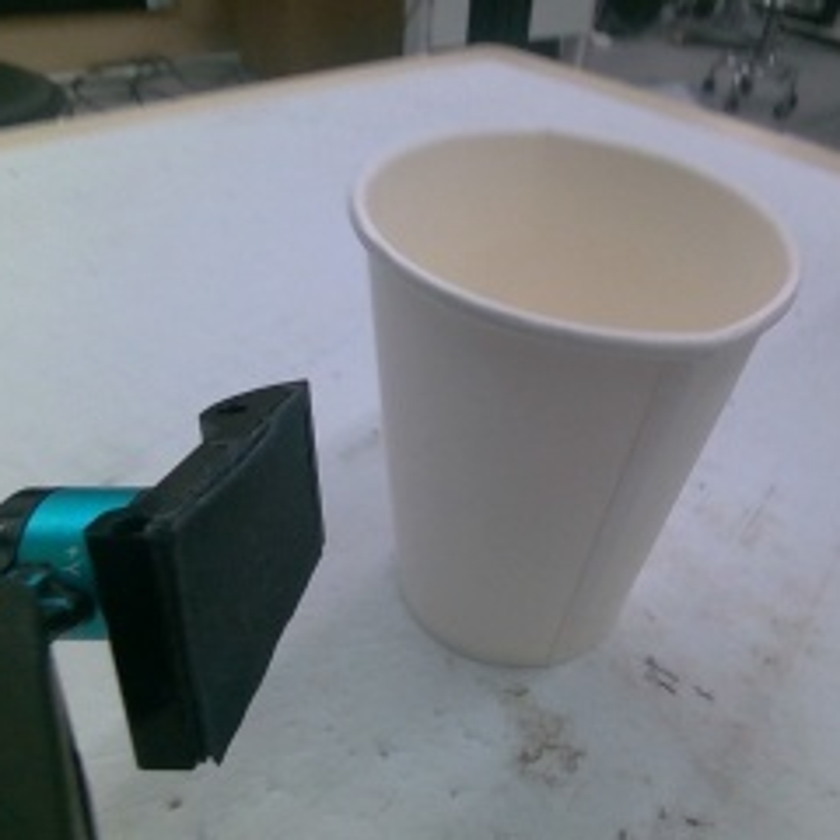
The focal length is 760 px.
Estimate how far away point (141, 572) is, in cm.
6.4
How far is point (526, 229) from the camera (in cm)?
15.6
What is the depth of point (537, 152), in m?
0.15
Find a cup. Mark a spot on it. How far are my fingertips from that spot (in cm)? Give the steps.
Where the fingertips would meet: at (597, 469), depth ≈ 11.4 cm
Cup: at (572, 393), depth ≈ 10.6 cm
Ahead = object depth − fingertip depth = 10.6 − 11.4 = -0.8 cm
Right of the fingertips ≈ -0.4 cm
Down from the fingertips ≈ -1.1 cm
Total distance = √(ahead² + right² + down²) = √((-0.8)² + (-0.4)² + (-1.1)²) = 1.4 cm
